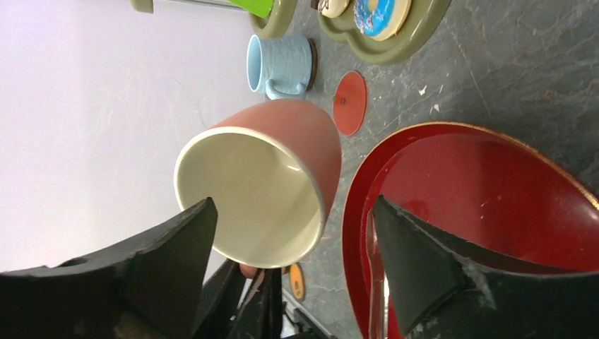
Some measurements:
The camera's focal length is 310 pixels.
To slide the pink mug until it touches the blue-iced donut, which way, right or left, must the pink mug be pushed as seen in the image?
Right
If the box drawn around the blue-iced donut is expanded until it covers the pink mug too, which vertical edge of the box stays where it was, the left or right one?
Right
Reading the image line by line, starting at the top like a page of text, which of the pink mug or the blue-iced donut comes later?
The pink mug
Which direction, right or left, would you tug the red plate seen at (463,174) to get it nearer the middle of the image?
Left
